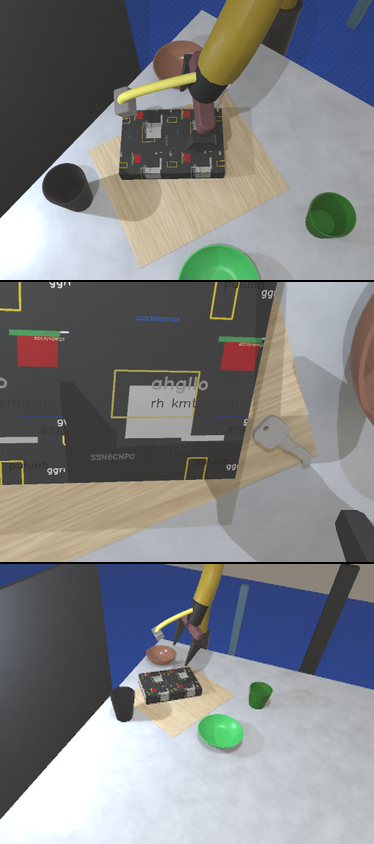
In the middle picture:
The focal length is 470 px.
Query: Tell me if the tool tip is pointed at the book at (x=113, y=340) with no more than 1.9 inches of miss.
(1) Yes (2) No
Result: 1
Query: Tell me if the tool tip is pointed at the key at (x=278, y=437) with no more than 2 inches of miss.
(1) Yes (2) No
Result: 2
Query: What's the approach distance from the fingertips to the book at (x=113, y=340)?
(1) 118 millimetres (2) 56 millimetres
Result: 1
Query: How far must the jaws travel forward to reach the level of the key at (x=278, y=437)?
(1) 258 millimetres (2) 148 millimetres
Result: 2
